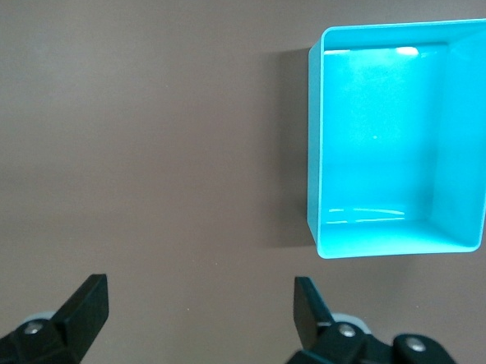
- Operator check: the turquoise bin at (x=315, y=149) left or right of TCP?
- right
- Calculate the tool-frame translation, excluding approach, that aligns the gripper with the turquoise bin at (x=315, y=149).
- right 14.8 cm; up 5.1 cm
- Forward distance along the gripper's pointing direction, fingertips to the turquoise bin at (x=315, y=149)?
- 31.4 cm
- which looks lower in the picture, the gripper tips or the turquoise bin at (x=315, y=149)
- the gripper tips
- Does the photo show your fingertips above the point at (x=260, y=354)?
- yes
